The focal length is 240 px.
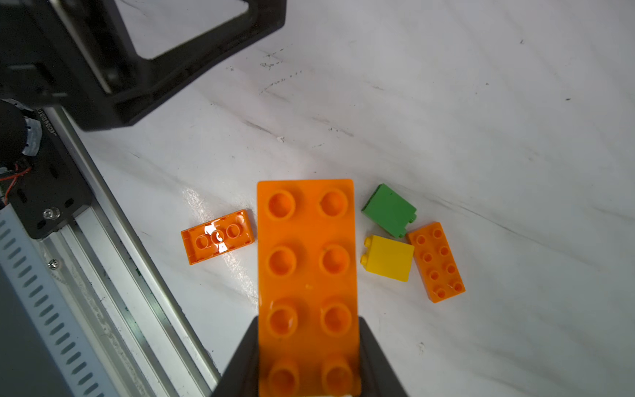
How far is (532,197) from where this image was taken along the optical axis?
0.246m

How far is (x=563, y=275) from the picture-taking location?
24.3 centimetres

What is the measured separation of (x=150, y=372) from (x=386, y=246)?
0.257 m

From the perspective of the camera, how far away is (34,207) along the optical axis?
230 millimetres

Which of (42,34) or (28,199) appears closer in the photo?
(42,34)

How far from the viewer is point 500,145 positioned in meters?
0.247

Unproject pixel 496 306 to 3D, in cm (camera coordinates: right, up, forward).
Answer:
(17.0, -9.6, 24.1)

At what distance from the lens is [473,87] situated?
0.817ft

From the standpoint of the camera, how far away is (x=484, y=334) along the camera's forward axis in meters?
0.240

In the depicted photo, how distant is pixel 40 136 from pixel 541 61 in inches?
19.93

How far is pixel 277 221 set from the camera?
7.8cm

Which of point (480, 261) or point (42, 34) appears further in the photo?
point (480, 261)

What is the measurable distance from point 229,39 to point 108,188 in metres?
0.238

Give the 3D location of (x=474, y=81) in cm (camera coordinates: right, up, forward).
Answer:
(15.6, 10.9, 24.9)

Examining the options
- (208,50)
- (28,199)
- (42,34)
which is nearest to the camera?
(42,34)

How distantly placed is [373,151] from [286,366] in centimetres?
20.7

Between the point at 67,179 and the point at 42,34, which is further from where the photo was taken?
the point at 67,179

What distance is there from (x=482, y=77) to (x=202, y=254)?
321mm

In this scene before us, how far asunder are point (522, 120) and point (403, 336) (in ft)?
0.751

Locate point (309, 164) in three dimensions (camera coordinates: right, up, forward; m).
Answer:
(-0.009, 0.032, 0.244)

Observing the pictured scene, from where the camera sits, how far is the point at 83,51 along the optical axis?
0.239 ft

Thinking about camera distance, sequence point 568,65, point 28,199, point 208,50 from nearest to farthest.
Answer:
1. point 208,50
2. point 28,199
3. point 568,65

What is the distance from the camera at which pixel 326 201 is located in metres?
0.080
